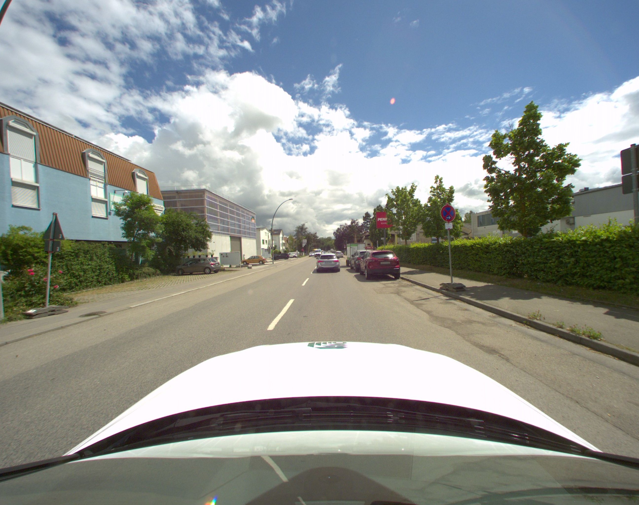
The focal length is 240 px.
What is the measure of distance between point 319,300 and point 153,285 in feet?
39.7

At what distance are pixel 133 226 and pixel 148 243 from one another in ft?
5.68

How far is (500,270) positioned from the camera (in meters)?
9.61

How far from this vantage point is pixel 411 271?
50.2 feet

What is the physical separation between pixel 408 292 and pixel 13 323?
11.4 meters

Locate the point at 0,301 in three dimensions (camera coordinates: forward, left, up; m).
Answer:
(6.23, 8.43, -1.30)

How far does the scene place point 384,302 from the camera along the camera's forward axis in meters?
7.13

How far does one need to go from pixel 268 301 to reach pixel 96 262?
15.8 metres

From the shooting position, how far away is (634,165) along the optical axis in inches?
219

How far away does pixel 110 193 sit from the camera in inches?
816

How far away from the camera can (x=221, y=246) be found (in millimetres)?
42058

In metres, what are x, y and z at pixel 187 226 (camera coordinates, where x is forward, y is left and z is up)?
(23.72, 13.54, 2.40)

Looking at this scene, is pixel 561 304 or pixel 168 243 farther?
pixel 168 243

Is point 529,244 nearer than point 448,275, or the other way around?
point 529,244

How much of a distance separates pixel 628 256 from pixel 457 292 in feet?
12.1

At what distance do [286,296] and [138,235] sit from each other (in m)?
16.7

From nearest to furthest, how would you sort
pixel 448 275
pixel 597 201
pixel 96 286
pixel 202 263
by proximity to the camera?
pixel 448 275 < pixel 96 286 < pixel 202 263 < pixel 597 201

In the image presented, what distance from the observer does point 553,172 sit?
8150mm

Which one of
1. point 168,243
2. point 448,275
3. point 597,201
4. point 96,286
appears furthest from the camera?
point 597,201

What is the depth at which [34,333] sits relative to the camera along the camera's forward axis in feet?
17.6

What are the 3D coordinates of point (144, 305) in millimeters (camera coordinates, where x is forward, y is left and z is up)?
(8342, 6261, -1884)

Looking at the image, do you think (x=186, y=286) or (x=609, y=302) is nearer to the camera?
(x=609, y=302)

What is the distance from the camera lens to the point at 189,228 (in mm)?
23677
